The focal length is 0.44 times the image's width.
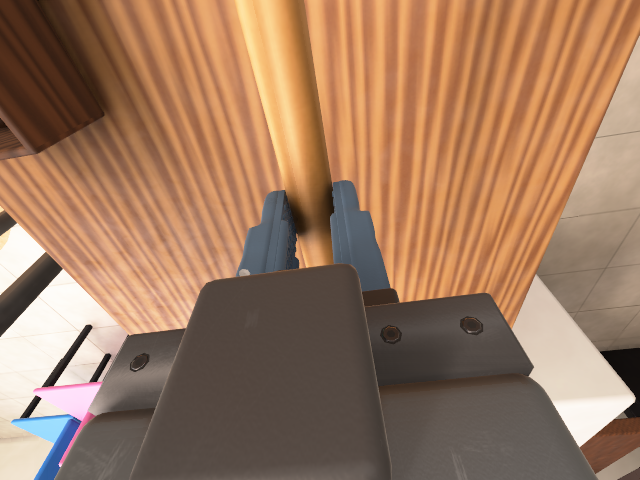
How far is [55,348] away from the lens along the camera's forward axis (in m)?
2.147

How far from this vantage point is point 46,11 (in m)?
0.330

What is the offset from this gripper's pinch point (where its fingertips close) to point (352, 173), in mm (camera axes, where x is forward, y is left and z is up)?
(305, -54, 87)

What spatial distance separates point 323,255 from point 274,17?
0.107 meters

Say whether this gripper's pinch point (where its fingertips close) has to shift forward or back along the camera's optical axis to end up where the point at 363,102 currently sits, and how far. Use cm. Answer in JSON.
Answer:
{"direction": "forward", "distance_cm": 23.9}

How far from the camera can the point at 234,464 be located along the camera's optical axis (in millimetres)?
34

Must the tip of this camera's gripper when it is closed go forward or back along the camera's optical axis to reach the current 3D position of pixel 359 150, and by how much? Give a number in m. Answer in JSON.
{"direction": "forward", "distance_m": 0.282}

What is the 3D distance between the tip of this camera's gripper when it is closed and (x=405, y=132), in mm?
325

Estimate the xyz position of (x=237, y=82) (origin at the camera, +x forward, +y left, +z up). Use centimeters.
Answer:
(37.9, 10.6, 20.2)

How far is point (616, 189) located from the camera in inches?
54.87

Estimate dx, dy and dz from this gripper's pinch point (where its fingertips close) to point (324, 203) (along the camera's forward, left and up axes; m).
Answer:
(-0.012, -0.006, 0.001)

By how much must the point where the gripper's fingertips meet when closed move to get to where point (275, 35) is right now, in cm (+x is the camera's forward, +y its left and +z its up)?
(-5.7, 1.2, 5.2)

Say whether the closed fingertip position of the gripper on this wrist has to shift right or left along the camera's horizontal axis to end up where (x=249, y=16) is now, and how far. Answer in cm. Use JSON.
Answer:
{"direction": "left", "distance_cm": 2.0}

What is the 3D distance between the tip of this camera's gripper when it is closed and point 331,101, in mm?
292

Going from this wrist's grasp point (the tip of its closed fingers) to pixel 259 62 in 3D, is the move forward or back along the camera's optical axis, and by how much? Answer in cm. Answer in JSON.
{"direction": "back", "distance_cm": 5.0}

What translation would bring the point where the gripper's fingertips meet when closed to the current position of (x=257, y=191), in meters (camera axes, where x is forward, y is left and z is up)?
(0.322, 0.098, 0.062)

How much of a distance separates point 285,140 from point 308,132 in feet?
0.033

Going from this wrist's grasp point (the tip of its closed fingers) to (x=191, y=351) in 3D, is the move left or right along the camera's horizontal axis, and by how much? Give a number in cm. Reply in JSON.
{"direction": "left", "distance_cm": 1.7}

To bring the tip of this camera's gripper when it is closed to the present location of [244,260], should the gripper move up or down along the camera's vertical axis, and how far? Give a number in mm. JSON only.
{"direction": "down", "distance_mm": 25}
